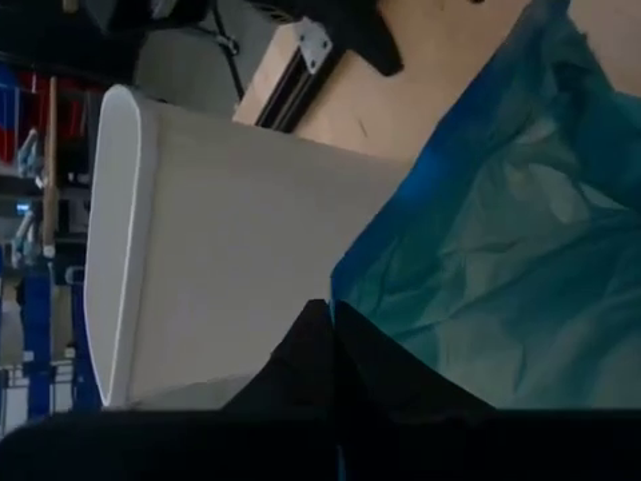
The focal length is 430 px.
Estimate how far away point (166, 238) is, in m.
0.267
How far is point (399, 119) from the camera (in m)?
0.470
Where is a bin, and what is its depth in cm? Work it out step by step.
Location: (234, 206)
Opposite edges: (191, 383), (257, 128)
Span in the image = sqrt((257 - 191)^2 + (383 - 128)^2) = 263 px
Real span: about 19.0 cm
Distance = focal length * real span / span in the image = 430 * 19.0 / 263 = 31.1 cm
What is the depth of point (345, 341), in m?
0.083
